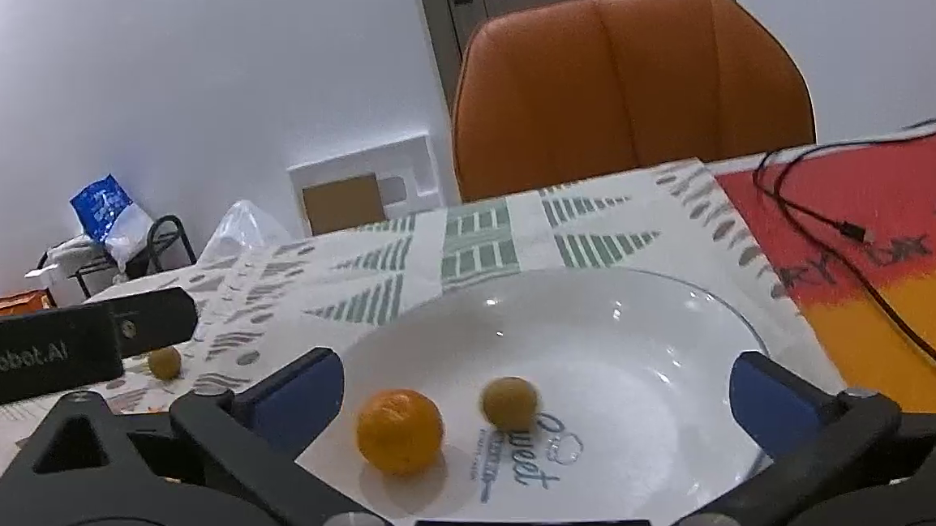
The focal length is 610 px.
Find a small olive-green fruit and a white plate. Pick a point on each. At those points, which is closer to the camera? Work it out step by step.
Small olive-green fruit: pixel (511, 400), depth ~ 26.2 cm
White plate: pixel (622, 322), depth ~ 29.6 cm
Comparison: 26.2 < 29.6
Answer: small olive-green fruit
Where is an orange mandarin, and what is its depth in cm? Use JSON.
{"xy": [400, 431], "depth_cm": 23.6}
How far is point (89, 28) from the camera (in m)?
1.549
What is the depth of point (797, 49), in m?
1.319
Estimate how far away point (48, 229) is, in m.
1.767
